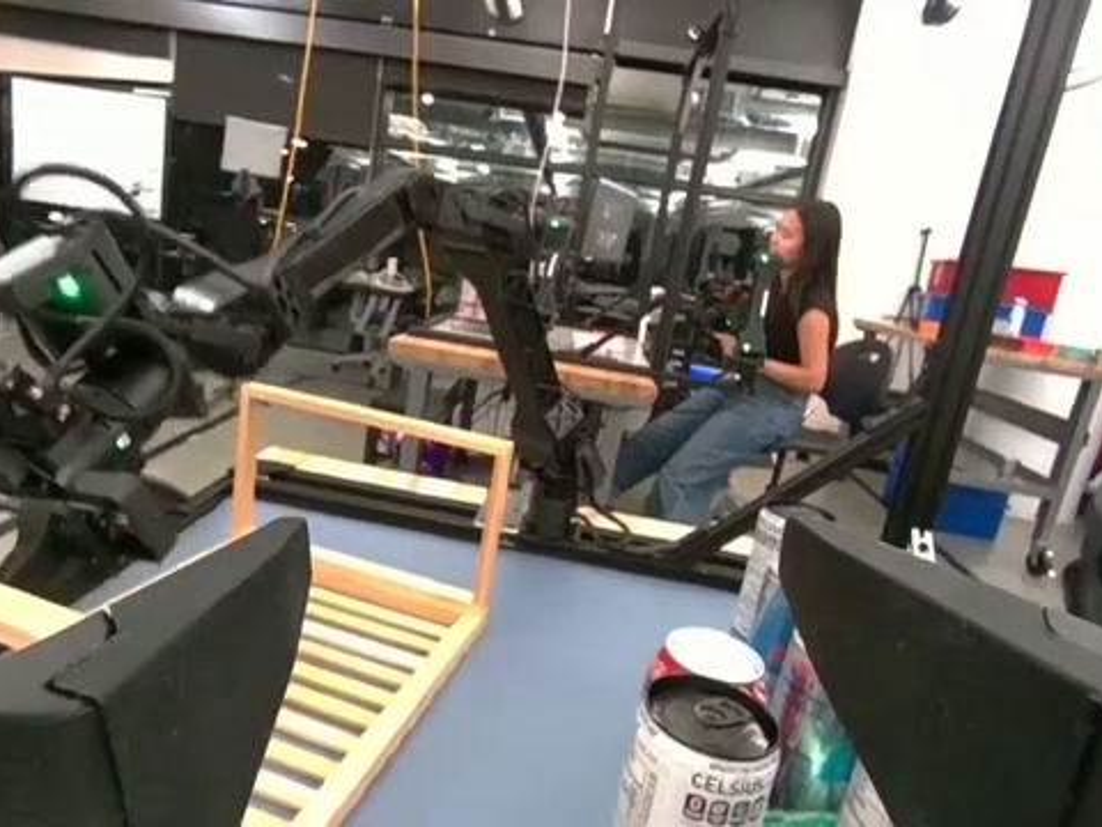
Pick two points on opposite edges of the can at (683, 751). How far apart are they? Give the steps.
Real span ≈ 5.4 cm
Edge pixels: (632, 751), (777, 751)
Span in pixels = 777 - 632 = 145 px
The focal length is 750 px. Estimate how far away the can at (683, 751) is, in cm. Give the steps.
Distance from the camera = focal length · real span / span in pixels = 750 · 5.4 / 145 = 27.9 cm
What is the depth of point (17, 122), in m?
3.09
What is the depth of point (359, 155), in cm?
326.3
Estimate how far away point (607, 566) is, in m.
0.80
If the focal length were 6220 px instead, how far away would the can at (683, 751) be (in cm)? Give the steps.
Distance from the camera = focal length · real span / span in pixels = 6220 · 5.4 / 145 = 231.6 cm
